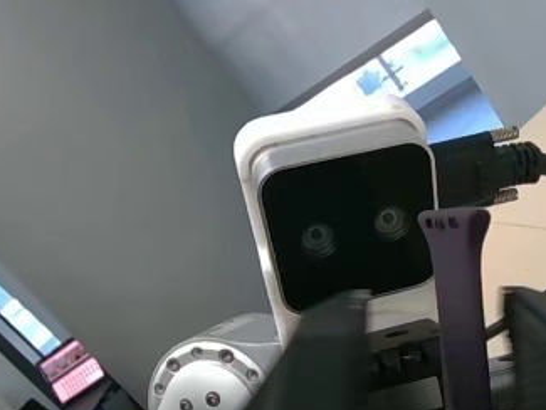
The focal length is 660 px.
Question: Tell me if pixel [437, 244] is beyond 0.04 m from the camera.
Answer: yes

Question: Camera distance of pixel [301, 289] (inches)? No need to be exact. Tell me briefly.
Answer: From where the picture was taken, pixel [301, 289] is about 6 in away.

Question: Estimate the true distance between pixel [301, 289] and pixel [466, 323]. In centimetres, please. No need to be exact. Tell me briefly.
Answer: The straight-line distance between pixel [301, 289] and pixel [466, 323] is 8 cm.

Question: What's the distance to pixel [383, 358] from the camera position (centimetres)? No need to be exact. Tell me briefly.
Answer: The z-distance from the camera to pixel [383, 358] is 15 cm.

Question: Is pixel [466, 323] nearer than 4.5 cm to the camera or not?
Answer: no

